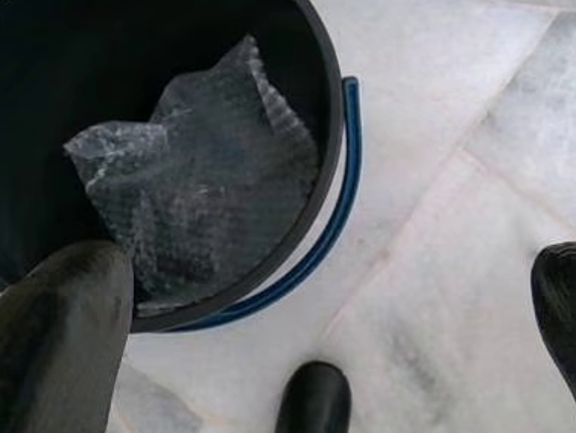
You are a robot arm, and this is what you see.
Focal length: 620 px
[request] How far into the scene is point x=281, y=427, counting from the camera in cm?
[reply] about 62.5 cm
[request] How far into the scene is point x=453, y=108, counting from the camera in cm?
[reply] about 68.2 cm
[request] How far into the scene is point x=231, y=195, counting from the camera in cm?
[reply] about 64.9 cm
[request] How far into the scene is point x=415, y=70, counting from the camera in cm?
[reply] about 69.1 cm
